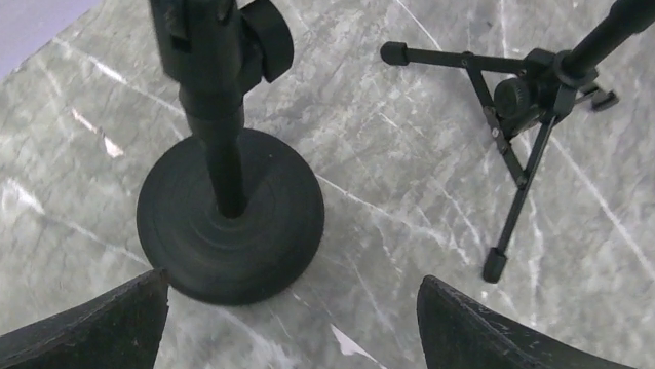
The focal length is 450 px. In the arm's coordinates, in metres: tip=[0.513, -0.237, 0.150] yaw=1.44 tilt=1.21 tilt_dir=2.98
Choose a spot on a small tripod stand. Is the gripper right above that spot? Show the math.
Small tripod stand: pixel (533, 100)
Going straight down, the gripper lands at: (281, 326)
Gap right in the image ≈ 0.132 m
Gap up in the image ≈ 0.116 m
Image right, in the arm's axes = (cos(yaw), sin(yaw)) = (cos(1.44), sin(1.44)) = (0.130, 0.991)
Image up, in the arm's axes = (-sin(yaw), cos(yaw)) = (-0.991, 0.130)
Move = gap right * image right + gap up * image up = 0.132 * (0.130, 0.991) + 0.116 * (-0.991, 0.130) = (-0.098, 0.146) m
Target = tip + move = (0.513, -0.237) + (-0.098, 0.146) = (0.415, -0.091) m
Length of the move = sqrt((-0.098)^2 + 0.146^2) = 0.176 m
Lined up (within 0.02 m)? 0.176 >= 0.02, so no
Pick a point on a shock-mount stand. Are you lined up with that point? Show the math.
Shock-mount stand: pixel (230, 197)
Going straight down, the gripper lands at: (281, 326)
Gap right in the image ≈ -0.031 m
Gap up in the image ≈ 0.061 m
Image right, in the arm's axes = (cos(yaw), sin(yaw)) = (cos(1.44), sin(1.44)) = (0.130, 0.991)
Image up, in the arm's axes = (-sin(yaw), cos(yaw)) = (-0.991, 0.130)
Move = gap right * image right + gap up * image up = -0.031 * (0.130, 0.991) + 0.061 * (-0.991, 0.130) = (-0.064, -0.023) m
Target = tip + move = (0.513, -0.237) + (-0.064, -0.023) = (0.449, -0.260) m
Length of the move = sqrt((-0.064)^2 + (-0.023)^2) = 0.068 m
Lined up (within 0.02 m)? 0.068 >= 0.02, so no
